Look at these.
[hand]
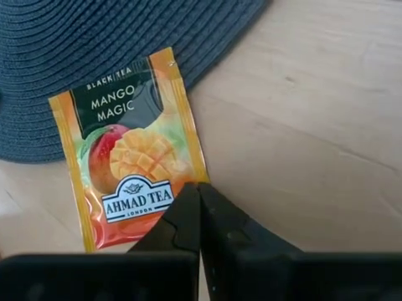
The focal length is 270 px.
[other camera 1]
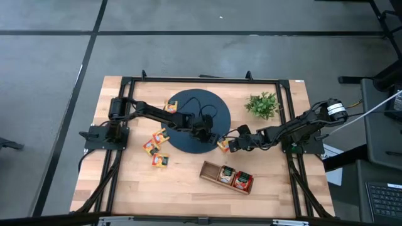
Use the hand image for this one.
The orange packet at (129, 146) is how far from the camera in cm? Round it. Approximately 11 cm.
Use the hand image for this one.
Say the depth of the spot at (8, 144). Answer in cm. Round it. Approximately 16 cm.
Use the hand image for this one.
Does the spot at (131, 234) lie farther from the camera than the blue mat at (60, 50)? No.
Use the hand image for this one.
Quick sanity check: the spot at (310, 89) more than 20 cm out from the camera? No.
